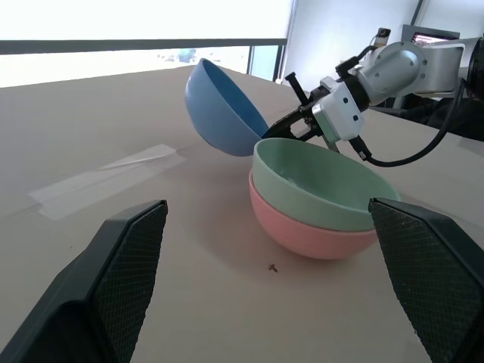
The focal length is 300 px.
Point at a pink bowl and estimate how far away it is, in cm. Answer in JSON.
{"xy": [302, 231], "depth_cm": 23.7}
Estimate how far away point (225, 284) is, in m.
0.242
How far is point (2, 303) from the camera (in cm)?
20.7
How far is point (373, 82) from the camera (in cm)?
32.9
